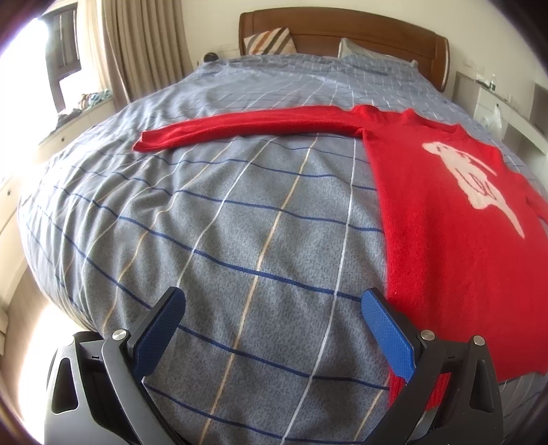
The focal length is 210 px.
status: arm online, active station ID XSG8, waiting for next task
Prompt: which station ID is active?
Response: The active station ID is XSG8.

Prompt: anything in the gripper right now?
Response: No, nothing held

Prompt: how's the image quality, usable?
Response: Yes, it's bright and mostly sharp, though the window area at the left is overexposed.

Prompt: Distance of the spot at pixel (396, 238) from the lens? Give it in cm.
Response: Estimated at 12.4 centimeters.

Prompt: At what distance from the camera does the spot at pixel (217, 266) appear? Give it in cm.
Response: I'd estimate 13.2 centimeters.

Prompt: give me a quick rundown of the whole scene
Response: It's a bedroom with a bed covered in a grey-blue striped spread, and a red long-sleeved top with a pale print is laid out on it. A curved wooden headboard and pillows are at the far end, with a curtained window on the left. Black gripper fingers with blue-grey pads show at the bottom.

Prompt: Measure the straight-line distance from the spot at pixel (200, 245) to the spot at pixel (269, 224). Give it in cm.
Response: Estimated: 5.1 centimeters.

